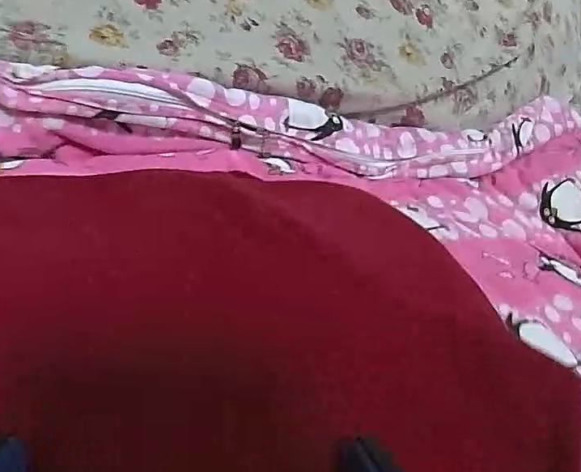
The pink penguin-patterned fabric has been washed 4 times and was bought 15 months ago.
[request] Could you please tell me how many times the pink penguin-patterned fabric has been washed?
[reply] The pink penguin-patterned fabric has been washed 4 times.
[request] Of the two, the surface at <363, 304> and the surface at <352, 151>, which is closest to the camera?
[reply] The surface at <363, 304>
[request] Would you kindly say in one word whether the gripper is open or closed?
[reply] Open
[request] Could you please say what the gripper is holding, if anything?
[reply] Nothing that can be seen
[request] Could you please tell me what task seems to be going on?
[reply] Possibly handling or folding cloth
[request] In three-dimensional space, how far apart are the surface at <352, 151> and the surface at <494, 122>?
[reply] About 0.185 metres
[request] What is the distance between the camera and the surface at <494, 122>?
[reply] About 0.459 metres
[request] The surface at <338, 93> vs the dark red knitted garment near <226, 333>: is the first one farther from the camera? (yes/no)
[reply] Yes
